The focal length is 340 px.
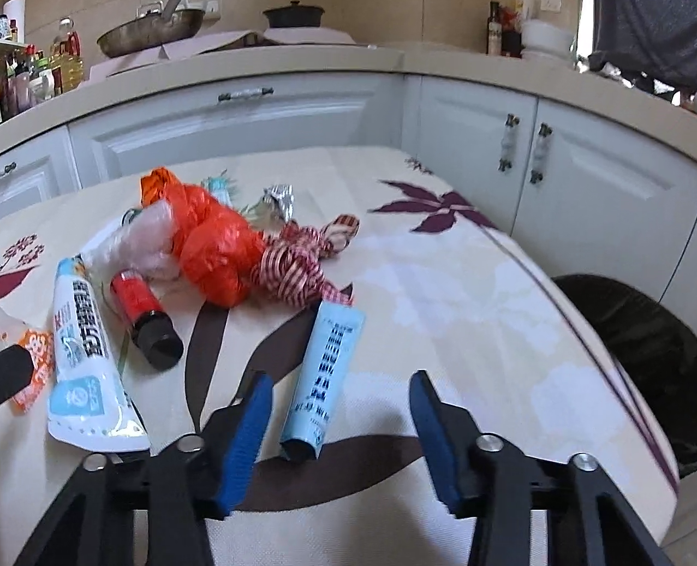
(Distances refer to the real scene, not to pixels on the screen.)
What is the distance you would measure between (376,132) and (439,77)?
0.751ft

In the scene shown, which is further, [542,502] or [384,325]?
[384,325]

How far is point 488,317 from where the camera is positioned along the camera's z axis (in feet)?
0.562

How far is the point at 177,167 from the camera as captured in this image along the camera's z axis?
0.417m

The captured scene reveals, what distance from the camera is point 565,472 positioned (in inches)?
2.46

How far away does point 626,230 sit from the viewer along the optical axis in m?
0.404

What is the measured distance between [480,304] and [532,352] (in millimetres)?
42

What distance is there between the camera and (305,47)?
0.598 metres

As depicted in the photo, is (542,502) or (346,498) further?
(346,498)

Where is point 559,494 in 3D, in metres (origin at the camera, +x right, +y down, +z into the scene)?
(0.052, 0.051, 0.058)

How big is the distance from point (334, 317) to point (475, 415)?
0.079 meters

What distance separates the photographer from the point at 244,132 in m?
0.663

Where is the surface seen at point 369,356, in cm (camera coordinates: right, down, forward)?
(1.0, 3.3, 15.1)

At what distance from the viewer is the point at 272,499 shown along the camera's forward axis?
0.095m

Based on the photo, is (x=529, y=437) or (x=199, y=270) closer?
(x=529, y=437)

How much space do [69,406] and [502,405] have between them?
0.182 metres

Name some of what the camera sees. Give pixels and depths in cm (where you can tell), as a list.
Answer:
- red-striped ribbon (297, 265): 16.4 cm
- clear bag (148, 237)
- black liner (669, 370)
- orange bag (216, 254): 15.7 cm
- small light-blue tube (327, 370): 12.8 cm

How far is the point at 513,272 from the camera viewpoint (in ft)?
0.681
